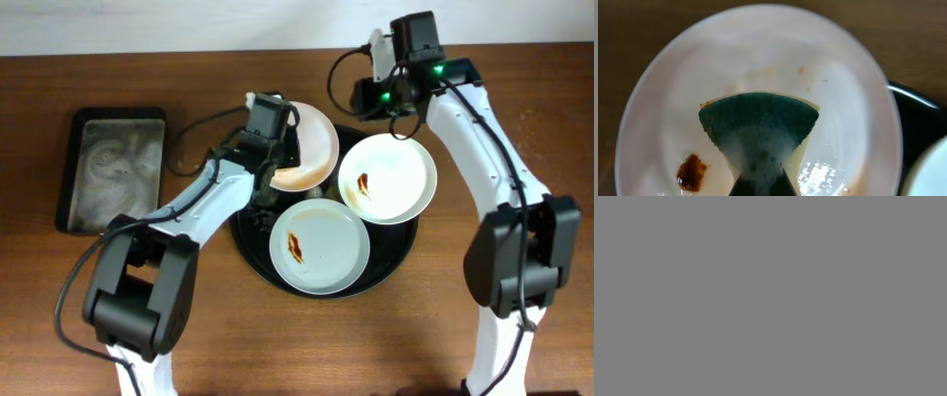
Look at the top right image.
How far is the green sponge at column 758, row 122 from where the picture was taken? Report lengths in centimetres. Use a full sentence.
In camera coordinates, the green sponge at column 758, row 122 has a depth of 8.2cm.
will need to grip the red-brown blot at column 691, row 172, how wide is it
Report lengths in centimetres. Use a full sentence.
The red-brown blot at column 691, row 172 has a width of 1.7cm.
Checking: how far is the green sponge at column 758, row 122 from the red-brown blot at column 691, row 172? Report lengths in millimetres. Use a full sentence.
Taking depth into account, the green sponge at column 758, row 122 and the red-brown blot at column 691, row 172 are 94mm apart.
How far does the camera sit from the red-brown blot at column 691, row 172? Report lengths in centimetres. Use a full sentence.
Looking through the camera, the red-brown blot at column 691, row 172 is about 15.0cm away.
